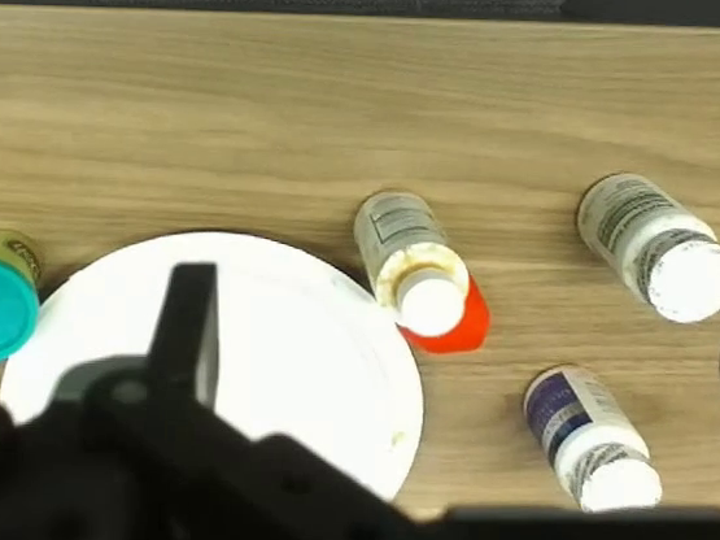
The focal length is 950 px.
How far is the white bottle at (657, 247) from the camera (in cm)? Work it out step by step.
Real size ≈ 4.3 cm
Edges: (623, 282), (690, 214)
Apparent size = √((690 − 623)² + (282 − 214)²) = 95 px
Depth = focal length × real size ÷ apparent size = 950 × 4.3 ÷ 95 = 43.0 cm
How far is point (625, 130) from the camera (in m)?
0.483
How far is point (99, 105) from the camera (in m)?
0.459
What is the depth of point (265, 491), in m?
0.090
